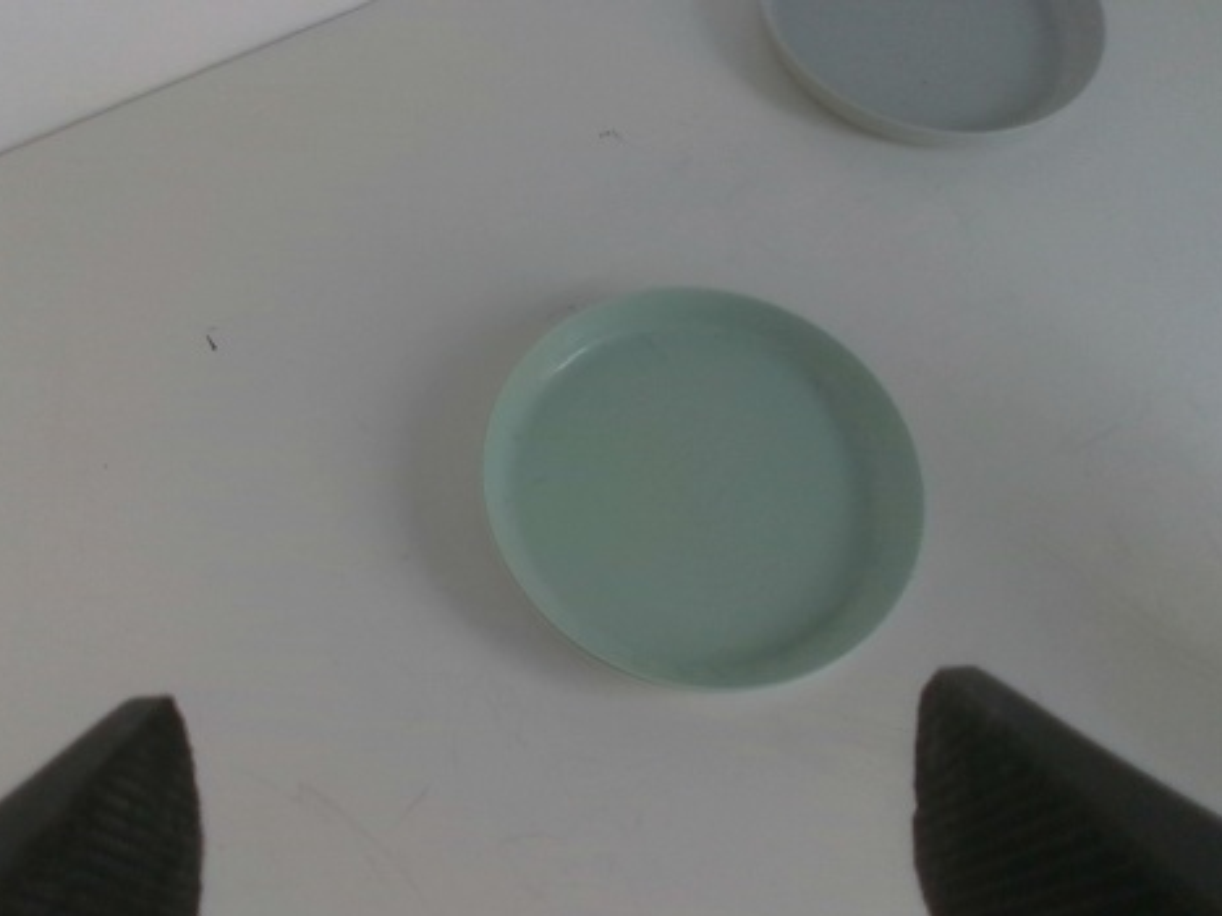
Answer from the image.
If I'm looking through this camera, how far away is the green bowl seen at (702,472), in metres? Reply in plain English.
The green bowl seen at (702,472) is at a depth of 0.531 m.

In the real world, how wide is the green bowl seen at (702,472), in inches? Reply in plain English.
The green bowl seen at (702,472) measures 7.3 in across.

